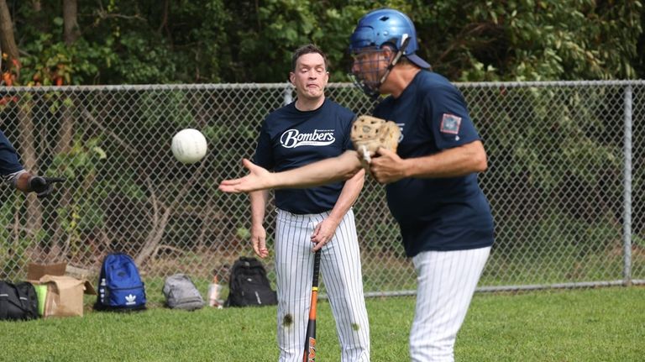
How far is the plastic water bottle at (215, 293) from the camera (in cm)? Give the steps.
Opposite edges: (214, 275), (215, 307)
Physical size ≈ 31.5 cm
Apparent size = √((215 − 214)² + (307 − 275)²) = 32 px
Focal length ≈ 1840 px
Distance from the camera = focal length × physical size ÷ apparent size = 1840 × 31.5 ÷ 32 = 1811.2 cm
